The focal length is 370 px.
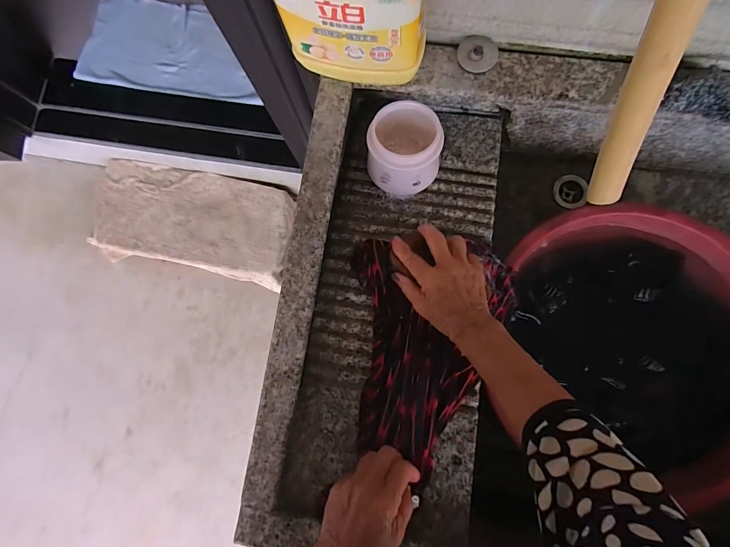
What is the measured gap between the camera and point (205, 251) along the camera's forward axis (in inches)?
43.40

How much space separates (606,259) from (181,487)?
4.277ft

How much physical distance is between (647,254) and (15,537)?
72.61 inches

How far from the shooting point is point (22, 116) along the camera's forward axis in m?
1.009

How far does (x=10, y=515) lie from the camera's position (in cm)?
117.3

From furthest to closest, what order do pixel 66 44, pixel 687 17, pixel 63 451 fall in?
pixel 63 451 > pixel 66 44 > pixel 687 17

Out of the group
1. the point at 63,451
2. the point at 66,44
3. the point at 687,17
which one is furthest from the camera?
the point at 63,451

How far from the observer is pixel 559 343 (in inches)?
19.92

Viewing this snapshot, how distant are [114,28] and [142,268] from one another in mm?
707

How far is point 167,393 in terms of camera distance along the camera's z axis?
1.170 metres

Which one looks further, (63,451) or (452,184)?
(63,451)

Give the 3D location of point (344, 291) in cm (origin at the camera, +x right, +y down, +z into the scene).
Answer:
(-2.6, 2.3, 47.8)

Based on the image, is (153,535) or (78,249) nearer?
(153,535)

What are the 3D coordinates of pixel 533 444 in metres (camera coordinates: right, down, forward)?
(0.139, 0.141, 0.303)

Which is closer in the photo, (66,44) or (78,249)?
(66,44)

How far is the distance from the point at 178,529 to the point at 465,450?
114.9 cm

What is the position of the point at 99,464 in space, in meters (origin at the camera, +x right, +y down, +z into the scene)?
(-0.829, 0.599, 1.150)

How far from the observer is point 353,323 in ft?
1.523

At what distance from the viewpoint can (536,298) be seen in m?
0.512

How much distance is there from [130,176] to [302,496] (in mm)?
1129

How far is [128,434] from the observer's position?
1155 mm

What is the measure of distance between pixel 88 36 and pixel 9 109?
1.009ft

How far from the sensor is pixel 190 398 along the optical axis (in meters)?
1.180
